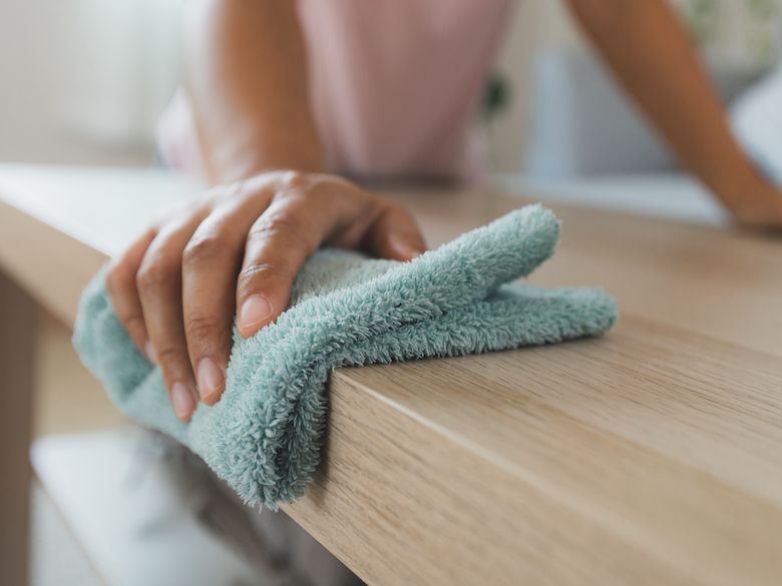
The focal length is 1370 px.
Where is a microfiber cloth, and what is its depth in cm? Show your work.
Pixel: (345, 337)
Opposite edges: (127, 415), (600, 291)
Span in pixels = sqrt((600 - 127)^2 + (415 - 291)^2) = 489 px
Real span ≈ 21.0 cm
Depth = focal length * real span / span in pixels = 1370 * 21.0 / 489 = 58.8 cm
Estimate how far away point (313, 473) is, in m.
0.583
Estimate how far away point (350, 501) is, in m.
0.562
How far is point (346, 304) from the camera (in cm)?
56.6
